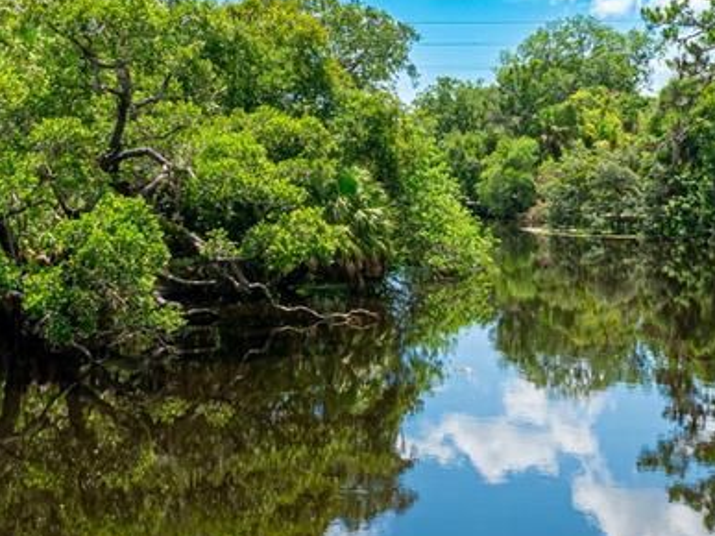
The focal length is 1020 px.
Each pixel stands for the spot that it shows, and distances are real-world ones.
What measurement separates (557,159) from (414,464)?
54827 mm

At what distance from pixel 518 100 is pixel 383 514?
214 ft

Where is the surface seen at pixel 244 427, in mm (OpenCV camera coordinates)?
(-1333, 1910, 12610)

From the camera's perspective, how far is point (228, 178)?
660 inches

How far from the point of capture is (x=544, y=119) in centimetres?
6497

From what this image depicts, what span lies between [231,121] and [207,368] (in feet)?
16.6

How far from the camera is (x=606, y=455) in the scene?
1153 cm

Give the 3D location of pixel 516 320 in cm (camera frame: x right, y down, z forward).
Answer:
(353, 115, 2248)

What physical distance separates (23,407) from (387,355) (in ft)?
21.4

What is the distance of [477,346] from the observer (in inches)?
756

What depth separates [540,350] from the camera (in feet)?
61.2

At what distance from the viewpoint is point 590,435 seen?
40.9 ft

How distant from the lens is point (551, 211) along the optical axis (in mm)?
56317

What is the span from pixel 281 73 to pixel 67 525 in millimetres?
15912

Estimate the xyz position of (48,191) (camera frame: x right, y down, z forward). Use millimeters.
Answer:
(-4766, -1214, 16256)

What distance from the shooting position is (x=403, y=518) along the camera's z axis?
9.60 meters

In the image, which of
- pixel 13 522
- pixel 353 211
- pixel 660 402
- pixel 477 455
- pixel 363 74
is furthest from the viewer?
pixel 363 74

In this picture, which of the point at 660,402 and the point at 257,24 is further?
the point at 257,24

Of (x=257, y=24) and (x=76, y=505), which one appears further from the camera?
(x=257, y=24)

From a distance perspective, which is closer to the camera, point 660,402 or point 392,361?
point 660,402

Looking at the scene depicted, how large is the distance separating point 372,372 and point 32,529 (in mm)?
7987

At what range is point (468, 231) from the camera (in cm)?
3035

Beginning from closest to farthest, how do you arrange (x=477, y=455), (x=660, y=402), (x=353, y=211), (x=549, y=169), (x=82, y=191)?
(x=477, y=455)
(x=660, y=402)
(x=82, y=191)
(x=353, y=211)
(x=549, y=169)
